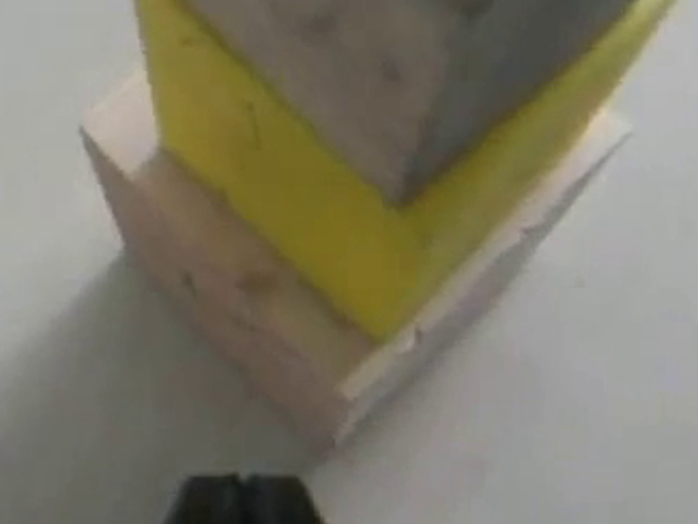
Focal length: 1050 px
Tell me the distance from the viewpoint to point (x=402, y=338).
About 8.0 in.
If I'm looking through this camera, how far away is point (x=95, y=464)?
About 10.5 in.
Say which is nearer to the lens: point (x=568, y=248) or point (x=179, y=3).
Point (x=179, y=3).
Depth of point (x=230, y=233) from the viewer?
About 8.0 in.
